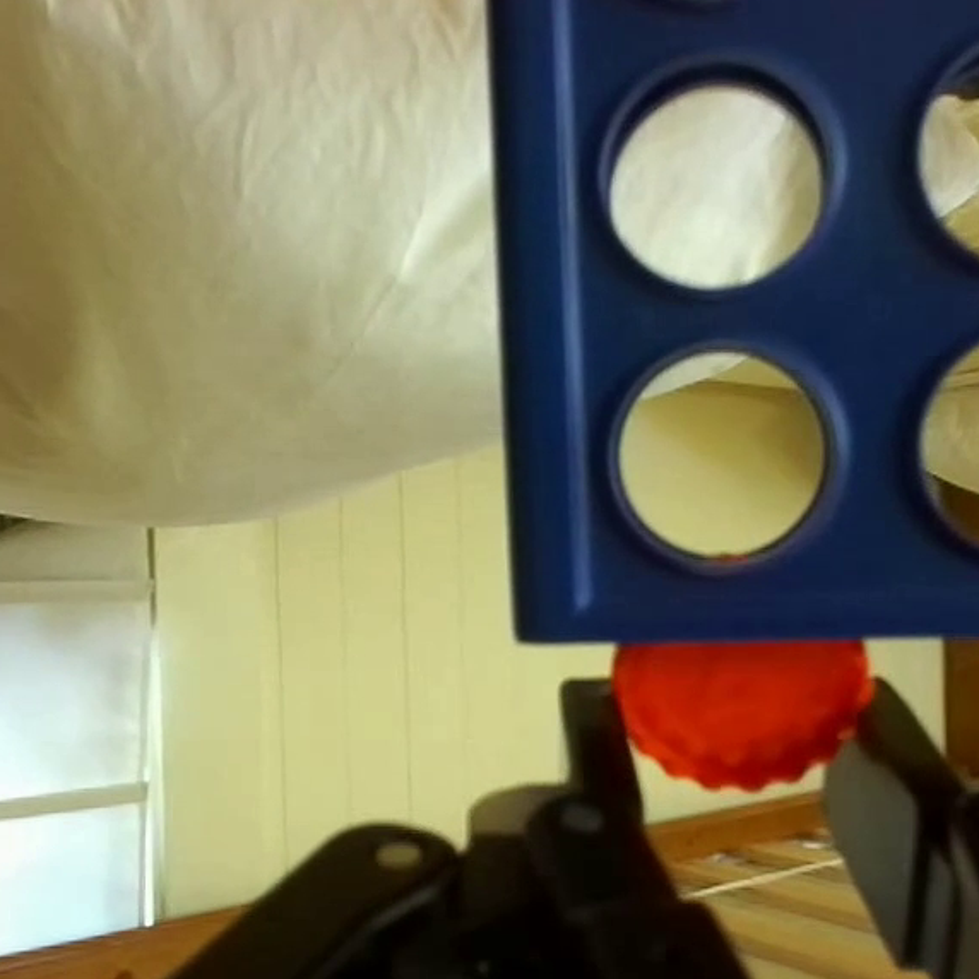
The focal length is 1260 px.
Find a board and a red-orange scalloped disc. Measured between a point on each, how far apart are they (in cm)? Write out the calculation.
Board: pixel (872, 300), depth ≈ 14.3 cm
Red-orange scalloped disc: pixel (741, 716), depth ≈ 15.5 cm
Offset across the image ≈ 5.0 cm
Depth offset = 15.5 - 14.3 = 1.2 cm
Distance = √(offset across the image² + depth offset²) = √(5.0² + 1.2²) = 5.1 cm
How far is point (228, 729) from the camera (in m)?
1.362
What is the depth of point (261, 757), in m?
1.387
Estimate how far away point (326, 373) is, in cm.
47.6
